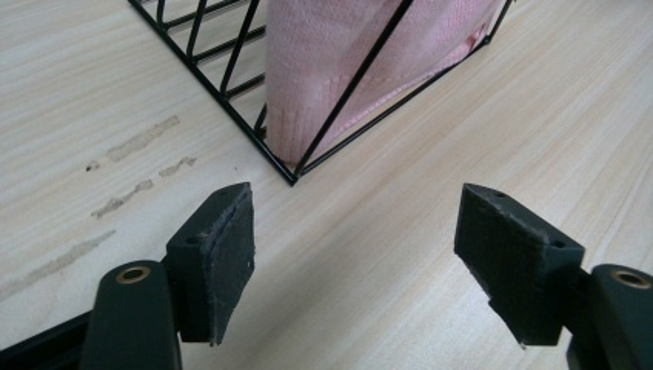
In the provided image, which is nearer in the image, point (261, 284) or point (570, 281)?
point (570, 281)

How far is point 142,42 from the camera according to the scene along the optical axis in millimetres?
199

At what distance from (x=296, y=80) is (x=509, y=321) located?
4.26 inches

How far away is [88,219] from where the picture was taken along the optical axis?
0.152m

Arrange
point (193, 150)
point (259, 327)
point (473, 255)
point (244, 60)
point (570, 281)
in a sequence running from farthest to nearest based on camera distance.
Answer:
point (244, 60), point (193, 150), point (259, 327), point (473, 255), point (570, 281)

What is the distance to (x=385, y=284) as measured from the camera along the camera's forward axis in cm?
16.2

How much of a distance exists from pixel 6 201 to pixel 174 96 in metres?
0.090

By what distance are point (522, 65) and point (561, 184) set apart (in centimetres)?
9.7

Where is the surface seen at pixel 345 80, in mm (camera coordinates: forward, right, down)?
(142, 8, -44)

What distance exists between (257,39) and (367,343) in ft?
0.616

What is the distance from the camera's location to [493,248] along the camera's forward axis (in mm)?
85

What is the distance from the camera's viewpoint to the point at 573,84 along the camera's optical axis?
0.248 metres

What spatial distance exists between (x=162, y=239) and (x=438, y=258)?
0.444 feet

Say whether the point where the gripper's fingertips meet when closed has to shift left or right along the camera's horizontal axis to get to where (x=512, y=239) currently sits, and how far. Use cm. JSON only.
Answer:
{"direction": "right", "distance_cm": 3.4}

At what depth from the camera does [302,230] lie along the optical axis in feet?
0.548

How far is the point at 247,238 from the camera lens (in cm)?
9.4

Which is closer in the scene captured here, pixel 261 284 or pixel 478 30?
pixel 261 284

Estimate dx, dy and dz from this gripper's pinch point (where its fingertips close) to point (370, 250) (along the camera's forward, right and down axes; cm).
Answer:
(5.5, 1.2, 2.5)

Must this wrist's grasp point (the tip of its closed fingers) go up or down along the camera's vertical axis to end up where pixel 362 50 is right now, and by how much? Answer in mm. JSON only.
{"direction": "up", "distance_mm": 60}

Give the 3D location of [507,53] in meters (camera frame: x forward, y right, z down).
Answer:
(0.250, 0.136, -0.099)

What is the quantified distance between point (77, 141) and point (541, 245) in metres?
0.199

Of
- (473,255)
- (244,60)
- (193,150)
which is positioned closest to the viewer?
(473,255)

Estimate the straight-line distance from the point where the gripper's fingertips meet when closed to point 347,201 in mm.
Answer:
64

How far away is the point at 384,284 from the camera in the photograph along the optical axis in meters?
0.162

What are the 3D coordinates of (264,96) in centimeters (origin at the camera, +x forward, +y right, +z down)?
(19.7, -3.7, -5.2)

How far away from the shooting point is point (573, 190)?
0.205 meters

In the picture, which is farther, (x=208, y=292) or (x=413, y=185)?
(x=413, y=185)
